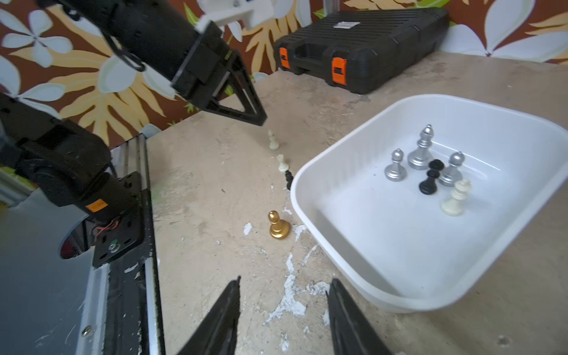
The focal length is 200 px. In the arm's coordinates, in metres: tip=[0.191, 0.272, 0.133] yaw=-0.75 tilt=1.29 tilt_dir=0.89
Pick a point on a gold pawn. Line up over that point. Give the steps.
Gold pawn: at (278, 225)
Where the gripper would land: (316, 344)
Error right in the picture ≈ -0.032 m
Error up in the picture ≈ 0.108 m
Picture right, in the arm's axes = (cos(yaw), sin(yaw)) = (cos(-0.75), sin(-0.75)) = (0.732, -0.682)
Picture up, in the arm's axes = (-sin(yaw), cos(yaw)) = (0.682, 0.732)
Move = error right × picture right + error up × picture up = -0.032 × (0.732, -0.682) + 0.108 × (0.682, 0.732) = (0.050, 0.101) m
New position = tip + move = (0.191, 0.272) + (0.050, 0.101) = (0.241, 0.373) m
Distance to move = √(0.050² + 0.101²) = 0.113 m
Lined up before moving (within 0.02 m)? 0.113 ≥ 0.02, so no
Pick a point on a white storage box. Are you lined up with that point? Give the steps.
White storage box: at (399, 245)
Where the gripper would land: (316, 344)
Error right in the picture ≈ 0.098 m
Error up in the picture ≈ 0.075 m
Picture right, in the arm's axes = (cos(yaw), sin(yaw)) = (cos(-0.75), sin(-0.75)) = (0.732, -0.682)
Picture up, in the arm's axes = (-sin(yaw), cos(yaw)) = (0.682, 0.732)
Move = error right × picture right + error up × picture up = 0.098 × (0.732, -0.682) + 0.075 × (0.682, 0.732) = (0.123, -0.012) m
New position = tip + move = (0.191, 0.272) + (0.123, -0.012) = (0.314, 0.260) m
Distance to move = √(0.123² + (-0.012)²) = 0.124 m
Lined up (within 0.02 m)? 0.124 ≥ 0.02, so no
